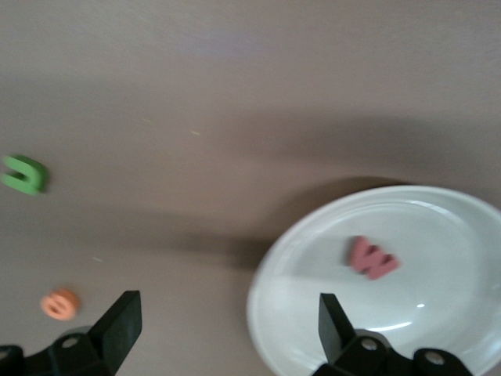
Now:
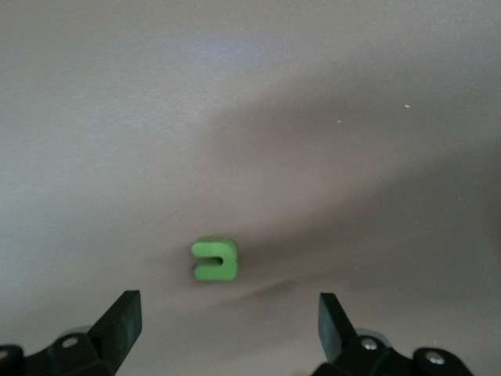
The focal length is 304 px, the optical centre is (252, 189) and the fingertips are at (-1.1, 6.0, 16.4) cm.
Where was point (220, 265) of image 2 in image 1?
[25, 181]
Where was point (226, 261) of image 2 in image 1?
[31, 180]
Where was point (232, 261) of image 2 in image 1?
[36, 182]
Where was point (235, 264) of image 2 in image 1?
[37, 185]
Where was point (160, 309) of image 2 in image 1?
out of view
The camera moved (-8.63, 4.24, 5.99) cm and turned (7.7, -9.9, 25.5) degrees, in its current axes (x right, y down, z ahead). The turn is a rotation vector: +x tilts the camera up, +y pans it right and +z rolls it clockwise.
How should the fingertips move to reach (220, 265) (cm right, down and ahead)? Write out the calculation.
Match in image 1: (25, 181)
Lens distortion: small
Corrected for the turn = (25, 181) rotated by (-7.7, 9.9, -25.5) degrees = (117, 300)
Shift in x = 117 - 220 = -103 px
Pixels from centre = 117 - 252 = -135 px
Depth = (focal length * move right - pixels from centre * move ahead) / shift = (304 * (-8.63) - (-135) * 5.99) / (-103) = (-2623.52 - (-808.65)) / (-103) = -1814.87 / (-103) = 17.6 cm
Right of the camera = (x - centre x) * depth / focal length = (220 - 252) * 17.6 / 304 = -1.9 cm
Down from the camera = (y - centre y) * depth / focal length = (265 - 189) * 17.6 / 304 = 4.4 cm
Offset = (right, down, depth) - fingertips = (-1.9, 4.4, 17.6) - (-1.1, 6.0, 16.4) = (-0.8, -1.6, 1.2) cm
Between the fingers? maybe
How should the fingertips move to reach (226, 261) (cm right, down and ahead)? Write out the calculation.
Match in image 1: (31, 180)
Lens distortion: small
Corrected for the turn = (31, 180) rotated by (-7.7, 9.9, -25.5) degrees = (122, 297)
Shift in x = 122 - 226 = -104 px
Pixels from centre = 122 - 252 = -130 px
Depth = (focal length * move right - pixels from centre * move ahead) / shift = (304 * (-8.63) - (-130) * 5.99) / (-104) = (-2623.52 - (-778.7)) / (-104) = -1844.82 / (-104) = 17.7 cm
Right of the camera = (x - centre x) * depth / focal length = (226 - 252) * 17.7 / 304 = -1.5 cm
Down from the camera = (y - centre y) * depth / focal length = (261 - 189) * 17.7 / 304 = 4.2 cm
Offset = (right, down, depth) - fingertips = (-1.5, 4.2, 17.7) - (-1.1, 6.0, 16.4) = (-0.4, -1.8, 1.3) cm
Between the fingers? no
